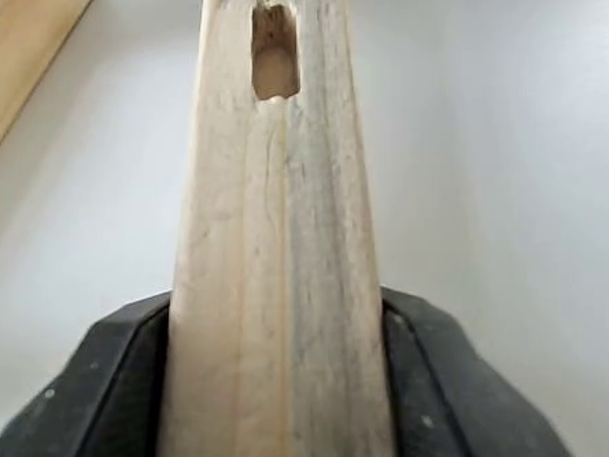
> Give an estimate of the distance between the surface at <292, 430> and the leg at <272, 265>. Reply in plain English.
It comes to 1.2in.
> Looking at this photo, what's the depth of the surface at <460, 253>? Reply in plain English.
4.1in, roughly.
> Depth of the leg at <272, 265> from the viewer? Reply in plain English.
3.1in or so.
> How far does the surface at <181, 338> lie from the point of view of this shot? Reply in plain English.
2.9in.
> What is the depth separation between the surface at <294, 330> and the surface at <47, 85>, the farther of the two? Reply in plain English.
3.7in behind.
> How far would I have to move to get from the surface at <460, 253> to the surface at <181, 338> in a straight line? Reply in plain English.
Somewhere around 2.7in.
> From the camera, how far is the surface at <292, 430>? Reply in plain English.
The depth is 2.5in.
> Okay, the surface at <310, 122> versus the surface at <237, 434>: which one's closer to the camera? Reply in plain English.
Going with the surface at <237, 434>.
